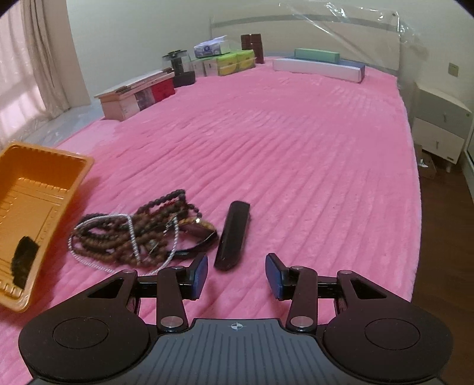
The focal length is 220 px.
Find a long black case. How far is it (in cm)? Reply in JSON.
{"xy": [233, 235], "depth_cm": 20.0}
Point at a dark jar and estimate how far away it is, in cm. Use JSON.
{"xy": [178, 64], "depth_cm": 72.2}
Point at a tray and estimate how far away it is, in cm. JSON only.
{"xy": [59, 175], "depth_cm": 29.7}
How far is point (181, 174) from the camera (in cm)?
30.5
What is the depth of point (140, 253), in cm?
19.4
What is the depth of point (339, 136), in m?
0.34
